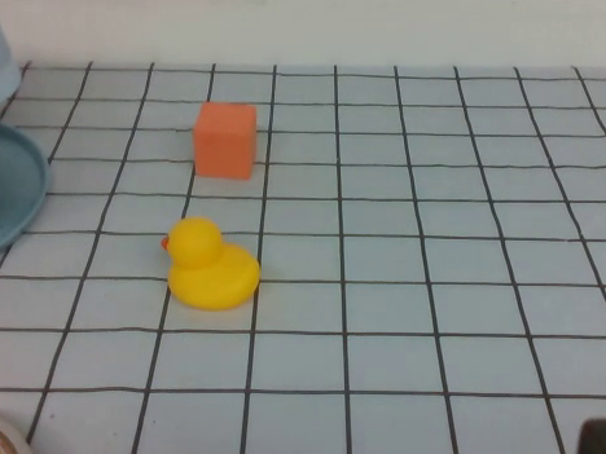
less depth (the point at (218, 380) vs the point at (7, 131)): The point at (218, 380)
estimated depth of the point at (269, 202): 49.2 cm
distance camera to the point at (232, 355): 39.3 cm
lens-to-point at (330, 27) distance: 61.5 cm
